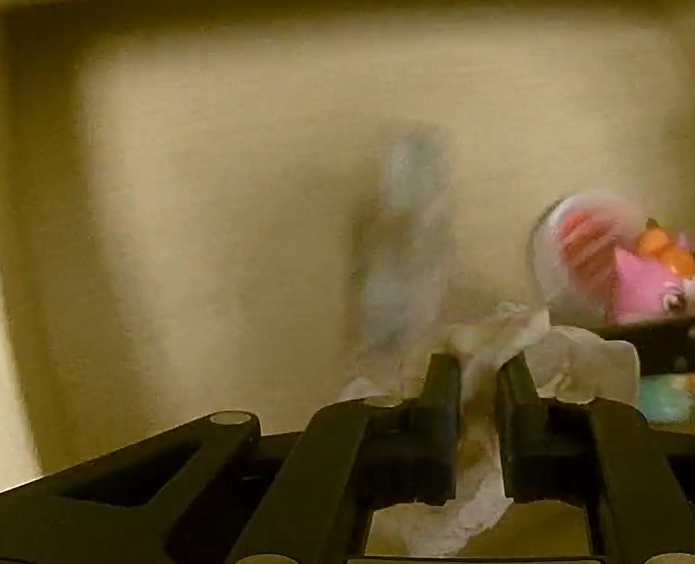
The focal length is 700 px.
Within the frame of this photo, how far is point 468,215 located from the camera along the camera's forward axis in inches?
12.01

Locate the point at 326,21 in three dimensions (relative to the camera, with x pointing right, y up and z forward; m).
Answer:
(-0.013, 0.122, 0.314)

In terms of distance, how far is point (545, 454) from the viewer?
0.325 feet

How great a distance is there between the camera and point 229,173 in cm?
28.2

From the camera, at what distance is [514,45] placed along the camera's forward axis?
0.340 meters

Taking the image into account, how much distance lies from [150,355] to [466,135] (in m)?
0.173

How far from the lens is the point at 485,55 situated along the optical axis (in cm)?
33.3

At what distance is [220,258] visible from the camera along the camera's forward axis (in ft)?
0.893

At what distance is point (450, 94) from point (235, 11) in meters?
0.110

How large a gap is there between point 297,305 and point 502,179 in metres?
0.115

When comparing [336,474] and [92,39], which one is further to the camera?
[92,39]

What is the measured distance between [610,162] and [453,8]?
114 mm

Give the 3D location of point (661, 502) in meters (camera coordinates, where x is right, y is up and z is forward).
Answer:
(0.034, -0.026, 0.070)

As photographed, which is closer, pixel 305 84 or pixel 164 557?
pixel 164 557

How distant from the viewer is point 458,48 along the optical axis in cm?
33.0

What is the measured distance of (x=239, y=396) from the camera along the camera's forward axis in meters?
0.261

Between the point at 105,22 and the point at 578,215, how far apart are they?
0.236 meters

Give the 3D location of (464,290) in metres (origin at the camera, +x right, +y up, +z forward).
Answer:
(0.050, -0.004, 0.294)

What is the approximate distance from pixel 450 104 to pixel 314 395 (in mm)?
151

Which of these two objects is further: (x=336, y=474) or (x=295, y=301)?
(x=295, y=301)

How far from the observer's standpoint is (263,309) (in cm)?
27.2
